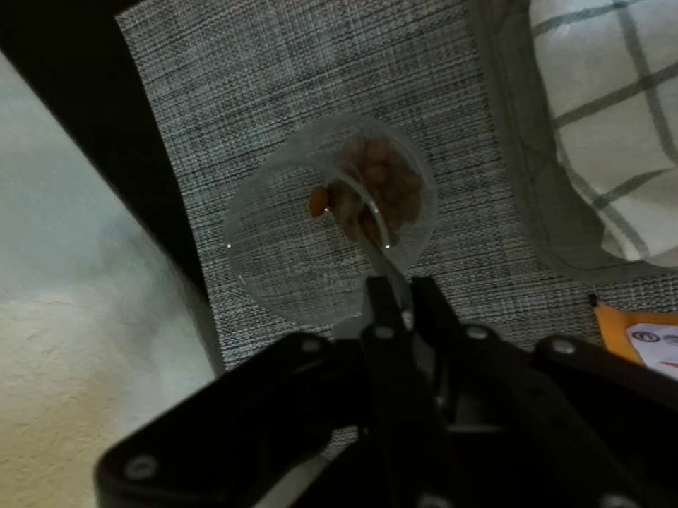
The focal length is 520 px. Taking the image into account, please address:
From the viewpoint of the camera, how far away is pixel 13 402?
9.43 inches

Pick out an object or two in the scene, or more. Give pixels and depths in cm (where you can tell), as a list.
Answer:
- grey woven mat (200, 78): 31.7 cm
- glass cup (299, 248)
- spoon (388, 268)

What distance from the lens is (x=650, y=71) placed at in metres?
0.20

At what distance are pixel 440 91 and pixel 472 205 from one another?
2.55 inches

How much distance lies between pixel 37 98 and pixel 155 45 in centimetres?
11.2

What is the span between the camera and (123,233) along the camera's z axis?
1.175ft

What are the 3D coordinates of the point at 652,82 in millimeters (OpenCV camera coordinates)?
(115, -63, 201)

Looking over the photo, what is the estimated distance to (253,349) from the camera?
1.193 ft

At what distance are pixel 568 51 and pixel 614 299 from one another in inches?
5.54

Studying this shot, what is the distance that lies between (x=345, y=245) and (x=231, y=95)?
0.381 ft

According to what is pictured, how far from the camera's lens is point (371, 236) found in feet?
0.99

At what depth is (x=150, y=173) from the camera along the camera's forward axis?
1.165 feet

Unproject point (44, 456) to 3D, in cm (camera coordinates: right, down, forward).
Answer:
(-14.1, 9.7, 23.8)

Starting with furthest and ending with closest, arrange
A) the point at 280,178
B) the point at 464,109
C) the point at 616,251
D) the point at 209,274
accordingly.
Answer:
the point at 209,274 > the point at 280,178 > the point at 464,109 > the point at 616,251

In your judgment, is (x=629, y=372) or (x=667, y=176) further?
(x=667, y=176)

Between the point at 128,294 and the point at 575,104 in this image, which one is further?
the point at 128,294

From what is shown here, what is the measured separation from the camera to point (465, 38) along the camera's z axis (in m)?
0.27

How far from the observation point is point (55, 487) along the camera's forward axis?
23.4cm
